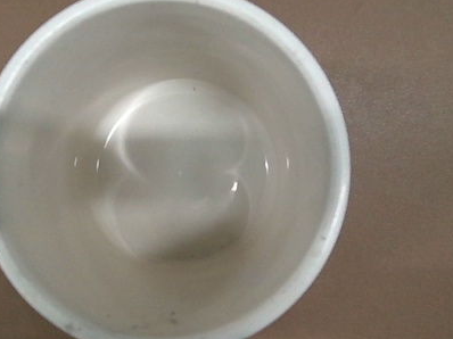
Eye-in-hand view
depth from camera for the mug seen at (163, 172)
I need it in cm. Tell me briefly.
The mug seen at (163, 172) sits 19.3 cm from the camera.

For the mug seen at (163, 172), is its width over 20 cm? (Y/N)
N

